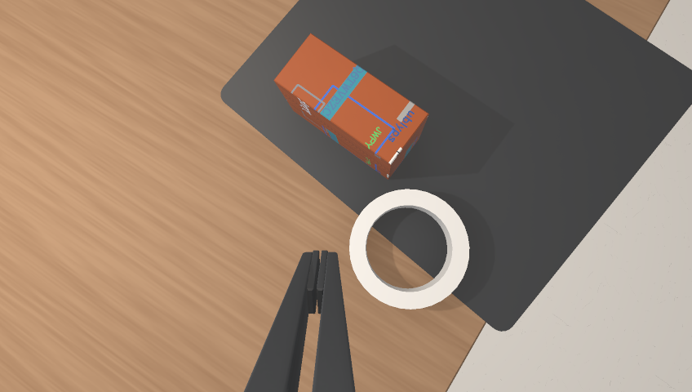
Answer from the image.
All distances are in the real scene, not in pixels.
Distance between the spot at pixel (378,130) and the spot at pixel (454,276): 14.2 cm
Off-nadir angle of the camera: 8 deg
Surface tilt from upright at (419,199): 90 deg
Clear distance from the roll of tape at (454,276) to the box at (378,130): 1.5 cm
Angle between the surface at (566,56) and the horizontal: 0 deg
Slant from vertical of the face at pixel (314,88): 90 deg
